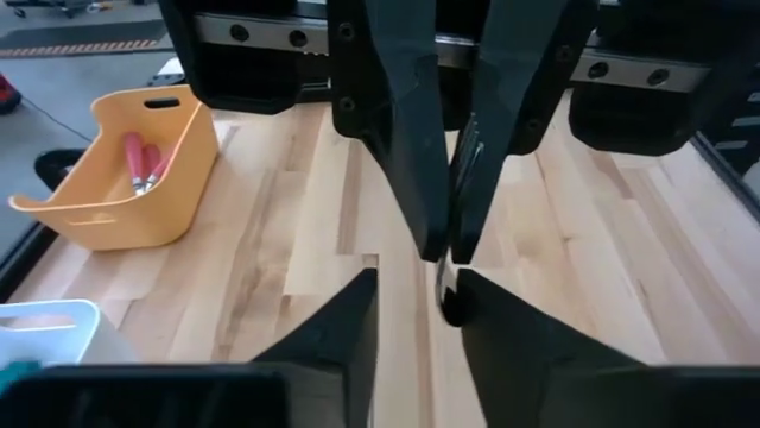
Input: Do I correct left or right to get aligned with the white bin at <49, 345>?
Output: left
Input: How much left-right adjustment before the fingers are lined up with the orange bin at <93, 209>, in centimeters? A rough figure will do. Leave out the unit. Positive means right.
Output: -27
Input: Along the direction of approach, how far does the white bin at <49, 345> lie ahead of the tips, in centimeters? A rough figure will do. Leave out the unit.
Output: 15
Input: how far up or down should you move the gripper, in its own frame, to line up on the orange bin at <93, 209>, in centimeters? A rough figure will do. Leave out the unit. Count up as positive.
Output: -5
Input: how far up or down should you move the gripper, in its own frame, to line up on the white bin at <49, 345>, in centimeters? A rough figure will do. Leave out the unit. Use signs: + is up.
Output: -14
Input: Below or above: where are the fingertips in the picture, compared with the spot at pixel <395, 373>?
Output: above
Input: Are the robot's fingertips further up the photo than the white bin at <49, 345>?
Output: yes
